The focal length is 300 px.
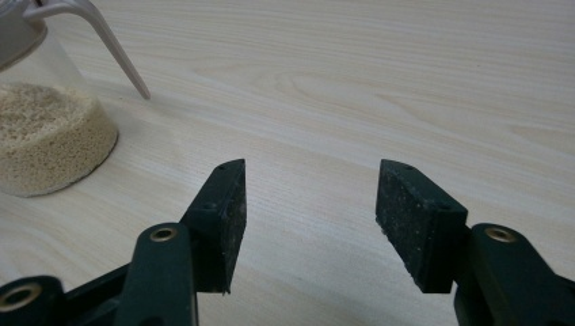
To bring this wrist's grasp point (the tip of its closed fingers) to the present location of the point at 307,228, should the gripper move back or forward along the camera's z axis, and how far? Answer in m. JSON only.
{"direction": "forward", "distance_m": 0.043}

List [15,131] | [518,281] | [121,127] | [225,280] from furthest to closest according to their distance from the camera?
[121,127] → [15,131] → [225,280] → [518,281]

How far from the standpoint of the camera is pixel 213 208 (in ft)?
0.236

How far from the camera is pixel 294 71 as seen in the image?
0.249m

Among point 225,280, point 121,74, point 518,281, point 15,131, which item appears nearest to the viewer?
point 518,281

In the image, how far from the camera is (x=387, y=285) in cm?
13.5

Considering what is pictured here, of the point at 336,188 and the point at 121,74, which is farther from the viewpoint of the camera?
the point at 121,74

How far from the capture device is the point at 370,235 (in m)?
0.150

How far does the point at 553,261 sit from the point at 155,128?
245 millimetres

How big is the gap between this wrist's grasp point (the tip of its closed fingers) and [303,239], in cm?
5.0

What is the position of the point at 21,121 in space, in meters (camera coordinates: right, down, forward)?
(-0.137, -0.022, 0.151)

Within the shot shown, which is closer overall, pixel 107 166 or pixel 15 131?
pixel 15 131

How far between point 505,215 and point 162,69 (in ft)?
0.909

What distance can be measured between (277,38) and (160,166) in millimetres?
173

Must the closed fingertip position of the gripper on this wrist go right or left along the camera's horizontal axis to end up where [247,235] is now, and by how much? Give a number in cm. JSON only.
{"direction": "left", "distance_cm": 3.0}

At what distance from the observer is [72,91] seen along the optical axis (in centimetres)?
17.0

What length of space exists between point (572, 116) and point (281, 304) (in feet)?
0.728

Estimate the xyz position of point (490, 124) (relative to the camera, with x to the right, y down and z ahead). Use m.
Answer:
(0.135, -0.026, 0.194)

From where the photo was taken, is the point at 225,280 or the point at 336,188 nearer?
the point at 225,280

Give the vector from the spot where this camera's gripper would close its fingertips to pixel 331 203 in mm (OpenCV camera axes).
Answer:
(16, 14, 52)

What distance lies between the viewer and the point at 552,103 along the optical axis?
7.94 inches

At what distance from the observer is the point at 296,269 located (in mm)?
142

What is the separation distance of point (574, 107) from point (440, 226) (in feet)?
0.683

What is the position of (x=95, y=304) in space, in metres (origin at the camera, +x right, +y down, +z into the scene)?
(-0.041, 0.030, 0.062)

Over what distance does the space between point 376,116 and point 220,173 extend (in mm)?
147

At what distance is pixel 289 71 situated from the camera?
0.250 meters

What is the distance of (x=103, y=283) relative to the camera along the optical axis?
2.49 inches
